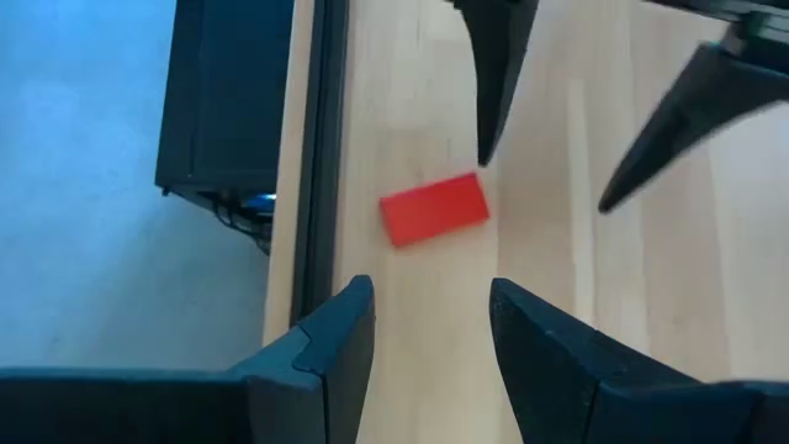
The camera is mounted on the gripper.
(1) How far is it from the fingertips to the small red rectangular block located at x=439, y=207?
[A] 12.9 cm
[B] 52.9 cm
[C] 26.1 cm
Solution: [A] 12.9 cm
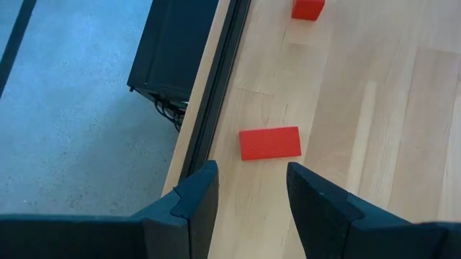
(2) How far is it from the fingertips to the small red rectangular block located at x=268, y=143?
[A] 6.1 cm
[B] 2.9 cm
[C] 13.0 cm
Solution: [C] 13.0 cm
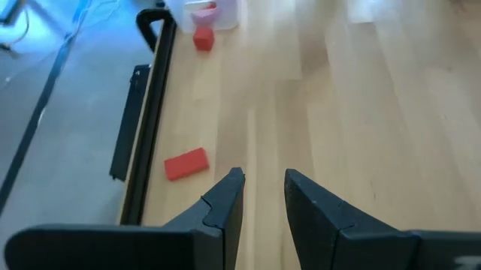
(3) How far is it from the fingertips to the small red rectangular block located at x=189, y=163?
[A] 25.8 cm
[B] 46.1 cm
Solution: [A] 25.8 cm
